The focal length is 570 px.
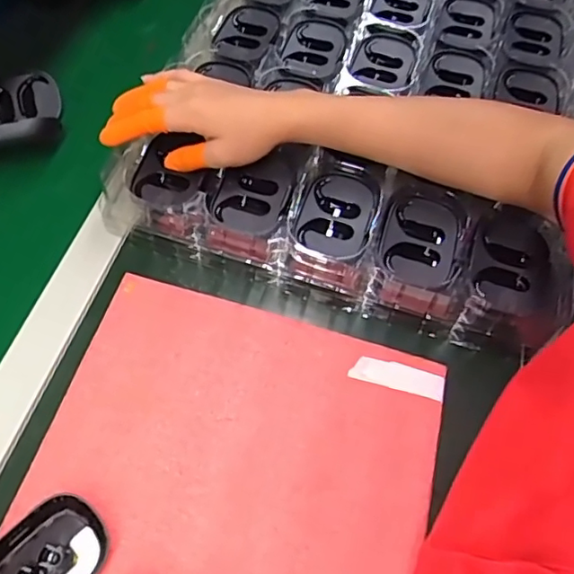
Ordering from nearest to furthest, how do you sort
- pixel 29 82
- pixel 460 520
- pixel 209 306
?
1. pixel 460 520
2. pixel 209 306
3. pixel 29 82

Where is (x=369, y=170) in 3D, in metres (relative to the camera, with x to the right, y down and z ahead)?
(0.071, -0.101, 0.492)

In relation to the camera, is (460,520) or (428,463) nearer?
(460,520)

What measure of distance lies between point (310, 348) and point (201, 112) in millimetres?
208

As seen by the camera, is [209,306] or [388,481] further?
[209,306]

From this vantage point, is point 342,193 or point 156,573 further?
point 342,193

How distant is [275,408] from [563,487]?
211 mm

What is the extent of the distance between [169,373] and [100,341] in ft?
0.200

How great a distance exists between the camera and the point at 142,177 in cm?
47.8

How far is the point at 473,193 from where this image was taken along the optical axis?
485 millimetres

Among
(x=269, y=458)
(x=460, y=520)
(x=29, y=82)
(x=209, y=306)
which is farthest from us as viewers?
(x=29, y=82)

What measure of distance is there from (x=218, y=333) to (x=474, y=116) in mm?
271

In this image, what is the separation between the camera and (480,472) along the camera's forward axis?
33.0 centimetres

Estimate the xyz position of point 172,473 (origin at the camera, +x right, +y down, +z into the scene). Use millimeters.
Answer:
(-81, 129, 407)

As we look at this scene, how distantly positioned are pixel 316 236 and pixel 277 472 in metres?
0.181

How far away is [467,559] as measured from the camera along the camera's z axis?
1.004 ft

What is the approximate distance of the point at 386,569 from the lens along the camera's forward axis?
395 mm

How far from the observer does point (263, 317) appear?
46.7cm

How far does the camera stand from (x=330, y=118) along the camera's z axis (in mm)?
469

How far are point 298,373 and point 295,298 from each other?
0.070 metres

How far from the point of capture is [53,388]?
426mm

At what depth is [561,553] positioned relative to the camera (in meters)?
0.263

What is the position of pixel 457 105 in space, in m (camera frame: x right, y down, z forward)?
(0.140, -0.149, 0.468)
